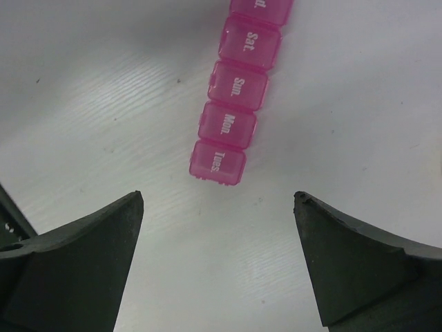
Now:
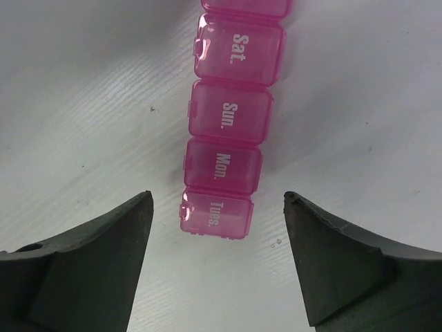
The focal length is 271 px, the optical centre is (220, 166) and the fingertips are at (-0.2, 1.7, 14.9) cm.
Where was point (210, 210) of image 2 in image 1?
[214, 158]
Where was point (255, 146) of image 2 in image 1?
[252, 112]
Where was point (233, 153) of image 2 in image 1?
[236, 115]
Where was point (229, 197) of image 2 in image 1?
[229, 150]
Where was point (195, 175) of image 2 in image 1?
[206, 129]
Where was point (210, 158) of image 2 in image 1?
[220, 117]
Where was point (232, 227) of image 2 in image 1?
[228, 174]
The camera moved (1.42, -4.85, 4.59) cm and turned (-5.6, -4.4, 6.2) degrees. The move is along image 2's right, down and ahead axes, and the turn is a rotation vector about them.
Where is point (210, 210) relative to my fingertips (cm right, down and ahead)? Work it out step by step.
Match in image 1: (214, 158)
Lens distortion: small
Corrected for the turn = (214, 158) rotated by (5.6, 4.4, -6.2) degrees = (233, 131)
Shift in y = 131 - 210 = -79 px
Pixels from centre = 131 - 166 = -35 px
Depth = (focal length * move down - pixels from centre * move ahead) / shift = (271 * (-4.85) - (-35) * 4.59) / (-79) = (-1314.35 - (-160.65)) / (-79) = -1153.7 / (-79) = 14.6 cm
Right of the camera = (x - centre x) * depth / focal length = (210 - 220) * 14.6 / 271 = -0.5 cm
Down from the camera = (y - centre y) * depth / focal length = (210 - 166) * 14.6 / 271 = 2.4 cm
From the fingertips = (right, down, depth) - fingertips = (-0.5, 2.4, 14.6) - (-0.2, 1.7, 14.9) = (-0.3, 0.7, -0.3) cm
Would the fingertips close on that exact spot? yes
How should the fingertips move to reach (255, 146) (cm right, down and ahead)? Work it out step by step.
Match in image 1: (252, 112)
Lens distortion: small
Corrected for the turn = (252, 112) rotated by (5.6, 4.4, -6.2) degrees = (267, 79)
Shift in y = 79 - 146 = -67 px
Pixels from centre = 79 - 166 = -87 px
Depth = (focal length * move down - pixels from centre * move ahead) / shift = (271 * (-4.85) - (-87) * 4.59) / (-67) = (-1314.35 - (-399.33)) / (-67) = -915.02 / (-67) = 13.7 cm
Right of the camera = (x - centre x) * depth / focal length = (255 - 220) * 13.7 / 271 = 1.8 cm
Down from the camera = (y - centre y) * depth / focal length = (146 - 166) * 13.7 / 271 = -1.0 cm
From the fingertips = (right, down, depth) - fingertips = (1.8, -1.0, 13.7) - (-0.2, 1.7, 14.9) = (2.0, -2.7, -1.2) cm
Would the fingertips close on that exact spot? no
